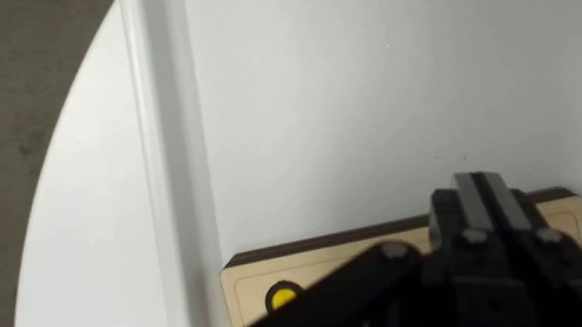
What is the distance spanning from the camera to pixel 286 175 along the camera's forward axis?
32.6cm

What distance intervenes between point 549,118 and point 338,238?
132mm

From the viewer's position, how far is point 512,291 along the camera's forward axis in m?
0.099

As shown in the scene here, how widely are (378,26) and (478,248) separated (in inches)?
8.19

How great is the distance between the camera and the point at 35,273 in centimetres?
37.7

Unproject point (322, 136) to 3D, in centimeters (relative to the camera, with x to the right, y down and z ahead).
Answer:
(1.8, -1.5, 31.9)

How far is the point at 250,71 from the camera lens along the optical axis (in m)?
0.324

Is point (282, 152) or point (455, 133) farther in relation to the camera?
point (282, 152)

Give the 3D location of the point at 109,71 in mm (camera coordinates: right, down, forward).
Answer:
(-105, -54, 349)

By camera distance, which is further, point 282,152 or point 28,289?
point 28,289

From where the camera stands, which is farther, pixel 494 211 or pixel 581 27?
pixel 581 27

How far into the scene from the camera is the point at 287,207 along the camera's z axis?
12.89 inches

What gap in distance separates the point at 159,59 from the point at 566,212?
234 millimetres

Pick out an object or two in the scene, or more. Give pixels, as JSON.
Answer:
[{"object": "yellow button", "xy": [282, 295]}]

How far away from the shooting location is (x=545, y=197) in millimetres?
278

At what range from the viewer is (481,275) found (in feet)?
0.352

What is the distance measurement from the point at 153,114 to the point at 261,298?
117mm

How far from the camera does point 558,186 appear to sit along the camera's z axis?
29.3cm
